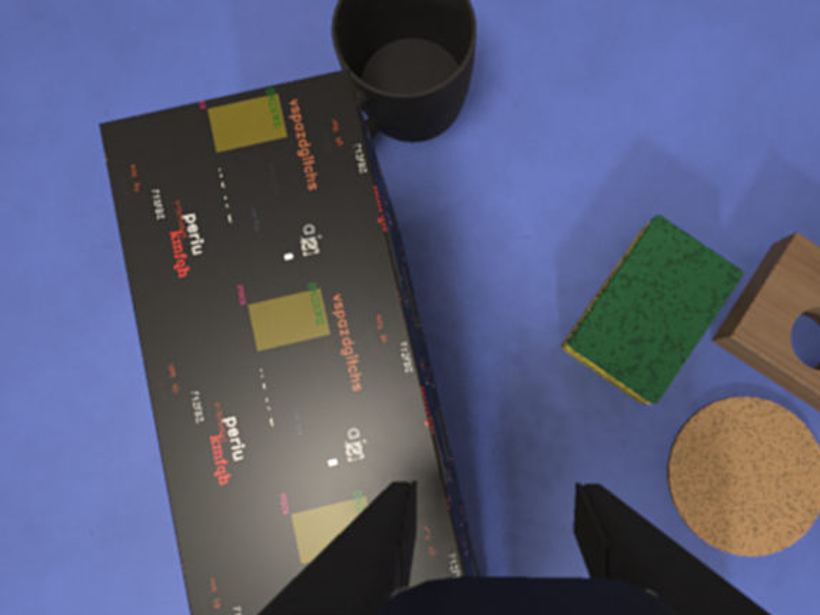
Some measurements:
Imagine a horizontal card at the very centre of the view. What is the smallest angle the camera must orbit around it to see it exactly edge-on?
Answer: 80 deg.
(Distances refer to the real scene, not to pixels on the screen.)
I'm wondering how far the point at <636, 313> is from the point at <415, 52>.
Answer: 21 cm.
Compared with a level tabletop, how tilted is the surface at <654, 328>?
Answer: 0 deg.
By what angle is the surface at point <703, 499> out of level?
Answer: 0 deg.
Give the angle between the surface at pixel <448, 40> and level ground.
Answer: 82 deg.
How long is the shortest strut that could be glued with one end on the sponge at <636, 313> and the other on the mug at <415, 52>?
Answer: 13 cm.
